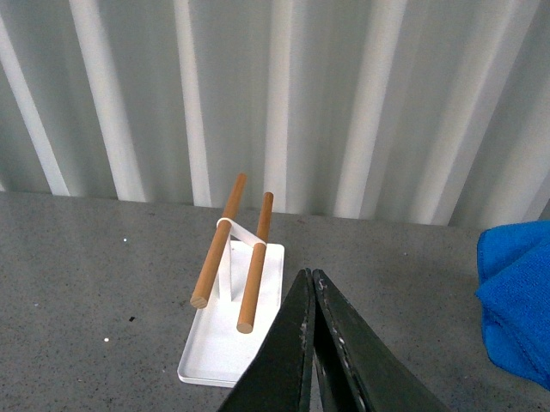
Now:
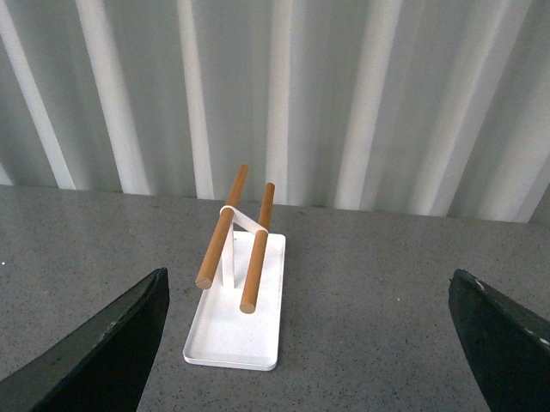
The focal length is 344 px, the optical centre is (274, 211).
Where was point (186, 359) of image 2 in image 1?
[180, 377]
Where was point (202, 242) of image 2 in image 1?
[198, 252]
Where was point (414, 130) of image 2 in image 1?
[416, 137]
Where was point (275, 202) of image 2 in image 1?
[274, 210]
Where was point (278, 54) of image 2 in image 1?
[277, 60]
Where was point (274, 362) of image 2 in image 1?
hidden
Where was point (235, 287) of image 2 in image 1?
[233, 301]
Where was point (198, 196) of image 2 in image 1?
[195, 204]
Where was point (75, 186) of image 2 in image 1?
[69, 193]
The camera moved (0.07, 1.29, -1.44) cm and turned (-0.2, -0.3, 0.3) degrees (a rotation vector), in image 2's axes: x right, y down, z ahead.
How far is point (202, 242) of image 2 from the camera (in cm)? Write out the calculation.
In image 1: (198, 252)
Lens distortion: small
Without the rotation = (198, 252) rotated by (0.2, 0.3, -0.3) degrees = (200, 251)
Parallax in y = 251 - 242 = 9 px, too small to triangulate
Depth ≈ 57.8 cm
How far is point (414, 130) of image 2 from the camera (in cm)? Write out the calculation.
In image 1: (416, 137)
Lens distortion: small
Without the rotation = (416, 137) rotated by (0.2, 0.3, -0.3) degrees = (418, 135)
Parallax in y = 135 - 130 = 5 px, too small to triangulate
Depth ≈ 62.5 cm
